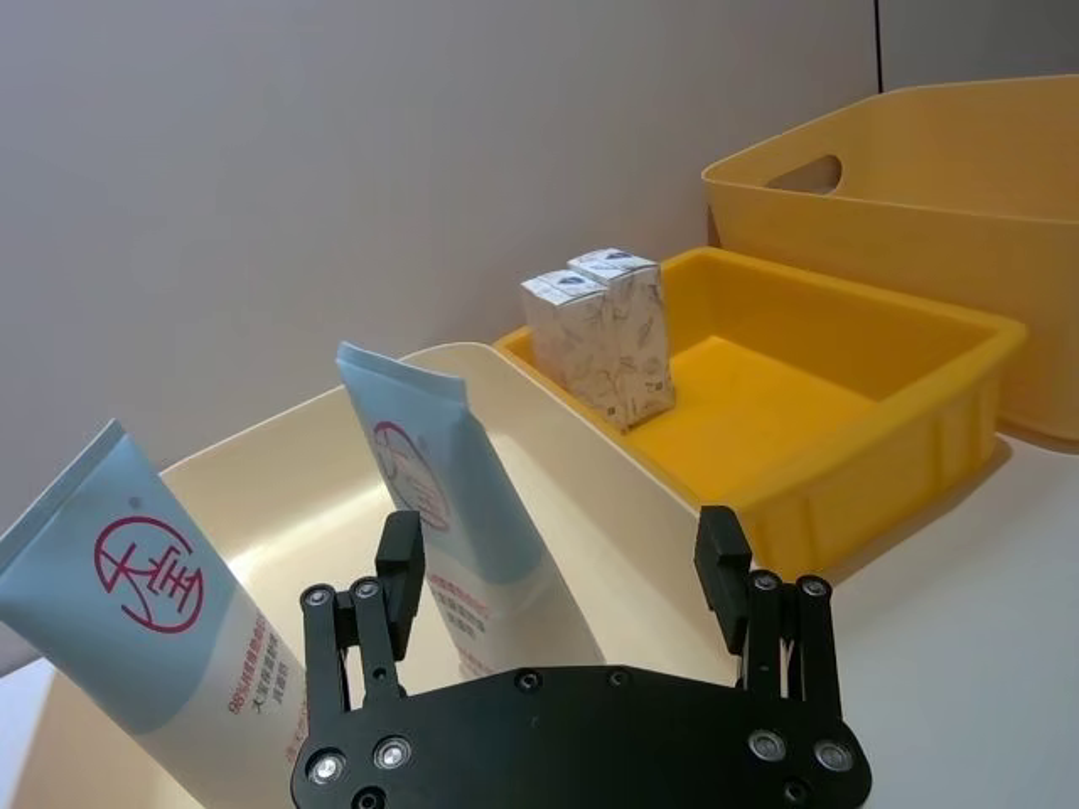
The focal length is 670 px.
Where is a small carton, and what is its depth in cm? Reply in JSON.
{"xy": [631, 277], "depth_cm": 39.0}
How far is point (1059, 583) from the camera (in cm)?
26.1
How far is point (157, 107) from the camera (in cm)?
34.8
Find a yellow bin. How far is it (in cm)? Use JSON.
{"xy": [934, 192], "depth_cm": 51.7}
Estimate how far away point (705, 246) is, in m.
0.51
